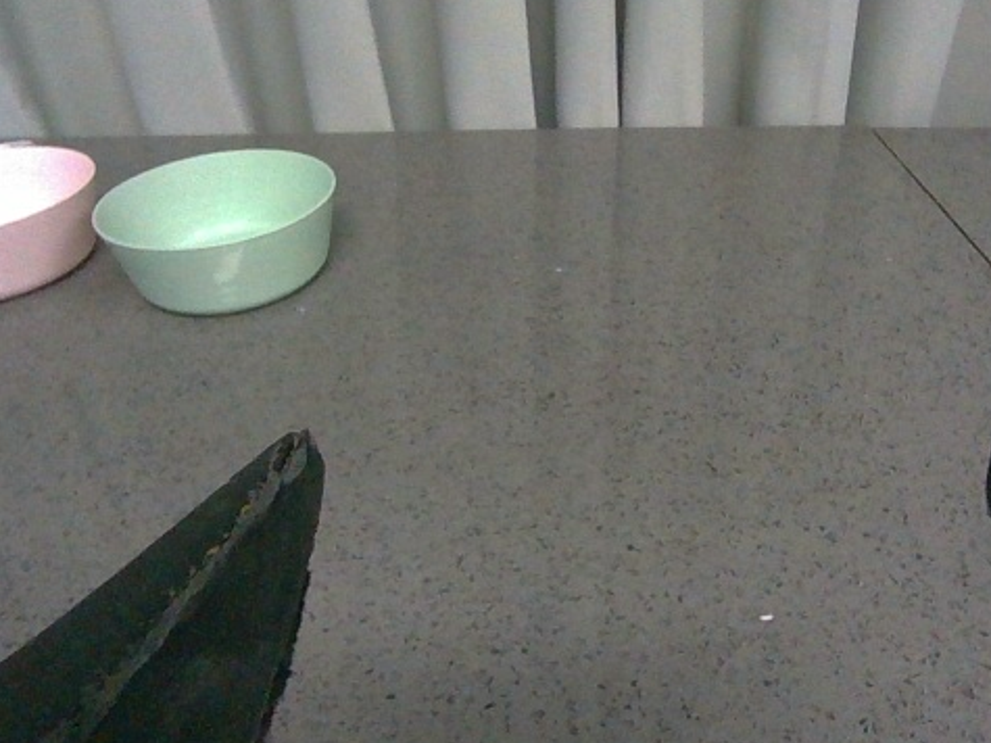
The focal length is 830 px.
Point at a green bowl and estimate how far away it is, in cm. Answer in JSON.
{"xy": [190, 211], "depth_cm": 47.0}
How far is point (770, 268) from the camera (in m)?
0.449
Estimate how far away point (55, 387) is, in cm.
36.1
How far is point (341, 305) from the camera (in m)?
0.416
